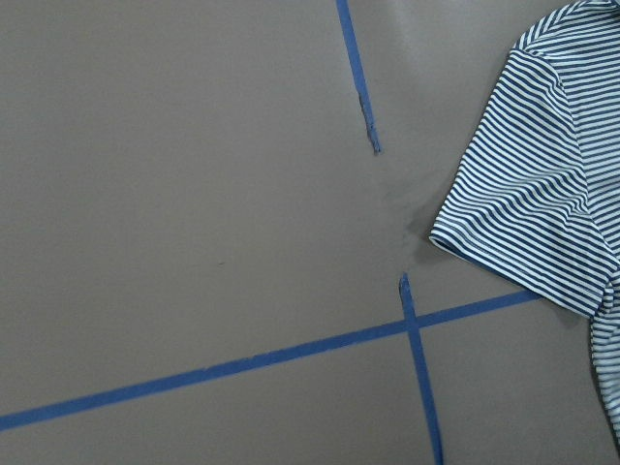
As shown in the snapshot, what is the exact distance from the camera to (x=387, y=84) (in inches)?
15.74

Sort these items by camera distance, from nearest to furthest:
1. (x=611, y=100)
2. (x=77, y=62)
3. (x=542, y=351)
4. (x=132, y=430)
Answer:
(x=132, y=430)
(x=77, y=62)
(x=542, y=351)
(x=611, y=100)

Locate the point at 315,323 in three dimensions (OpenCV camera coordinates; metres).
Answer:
(0.004, 0.071, 0.365)

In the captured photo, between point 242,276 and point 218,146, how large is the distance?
108 millimetres

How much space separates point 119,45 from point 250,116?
12.0cm

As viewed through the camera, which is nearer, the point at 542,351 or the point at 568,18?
the point at 542,351

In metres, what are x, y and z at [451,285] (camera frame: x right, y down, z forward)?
(0.121, 0.043, 0.387)

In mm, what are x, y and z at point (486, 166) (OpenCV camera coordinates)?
(159, -62, 405)

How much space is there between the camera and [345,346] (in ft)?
1.202

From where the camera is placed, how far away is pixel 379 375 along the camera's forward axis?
36.7 centimetres

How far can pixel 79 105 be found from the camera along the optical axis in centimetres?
35.7

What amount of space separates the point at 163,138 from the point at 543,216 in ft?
1.095

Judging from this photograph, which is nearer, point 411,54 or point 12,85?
point 12,85

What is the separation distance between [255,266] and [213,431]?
12.9cm

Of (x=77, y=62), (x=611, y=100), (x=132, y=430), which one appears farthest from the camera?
(x=611, y=100)

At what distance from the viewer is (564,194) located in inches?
16.22

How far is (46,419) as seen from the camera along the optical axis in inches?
12.89

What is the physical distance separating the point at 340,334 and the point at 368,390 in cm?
5.0

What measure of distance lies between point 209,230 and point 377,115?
17.5 centimetres

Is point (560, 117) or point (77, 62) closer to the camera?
point (77, 62)

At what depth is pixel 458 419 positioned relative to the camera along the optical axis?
0.373 meters

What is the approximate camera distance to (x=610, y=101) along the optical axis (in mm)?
431

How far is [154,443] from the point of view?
0.336 metres
